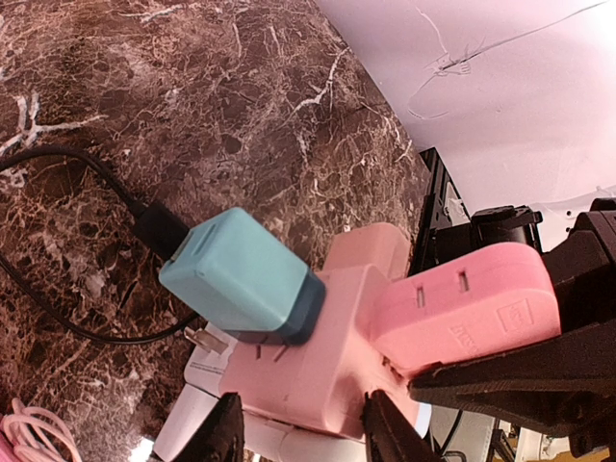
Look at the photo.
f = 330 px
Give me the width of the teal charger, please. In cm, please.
5.0

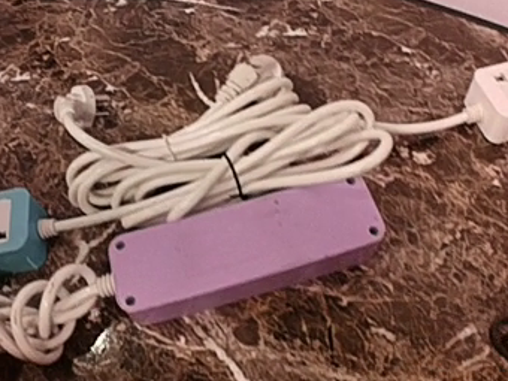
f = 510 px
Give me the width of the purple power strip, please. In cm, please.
5.5

